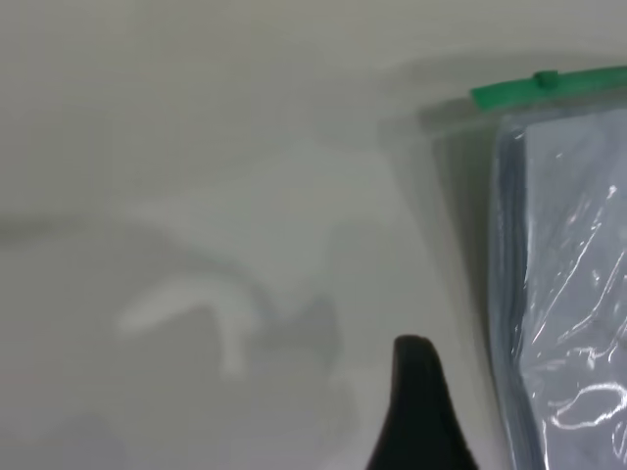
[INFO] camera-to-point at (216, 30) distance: 20.6 cm
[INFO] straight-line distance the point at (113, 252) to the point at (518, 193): 15.7 cm
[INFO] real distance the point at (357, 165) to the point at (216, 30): 6.9 cm
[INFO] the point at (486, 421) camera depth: 24.1 cm
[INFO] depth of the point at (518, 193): 24.5 cm
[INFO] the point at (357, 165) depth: 22.6 cm
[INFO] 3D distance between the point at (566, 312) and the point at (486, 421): 6.0 cm
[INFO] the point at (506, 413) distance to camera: 24.5 cm
